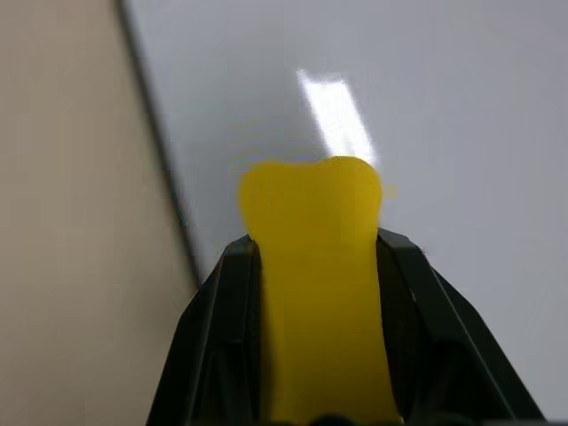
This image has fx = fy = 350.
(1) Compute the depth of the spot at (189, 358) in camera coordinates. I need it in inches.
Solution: Around 2.3 in.
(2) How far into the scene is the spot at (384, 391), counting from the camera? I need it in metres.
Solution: Around 0.072 m.
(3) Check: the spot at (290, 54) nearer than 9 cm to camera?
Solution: No.
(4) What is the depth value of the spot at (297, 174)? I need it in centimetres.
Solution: Around 8.8 cm.
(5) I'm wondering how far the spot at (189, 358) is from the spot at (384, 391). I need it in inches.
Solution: Around 1.6 in.
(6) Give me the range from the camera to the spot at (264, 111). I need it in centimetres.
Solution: Around 11.9 cm.
